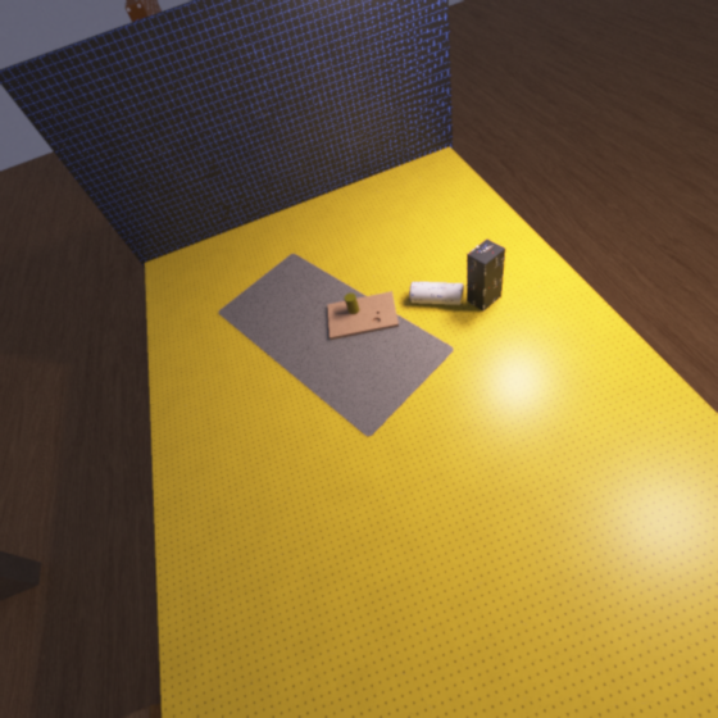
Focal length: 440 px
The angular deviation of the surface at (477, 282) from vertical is 0 degrees.
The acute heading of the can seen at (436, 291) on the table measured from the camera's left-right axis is 14 degrees.
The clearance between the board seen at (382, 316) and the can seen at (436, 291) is 4.1 cm.
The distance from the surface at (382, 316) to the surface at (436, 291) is 14.8 cm.
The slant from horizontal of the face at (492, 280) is 90 degrees.
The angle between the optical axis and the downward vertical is 38 degrees.
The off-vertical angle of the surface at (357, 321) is 89 degrees.
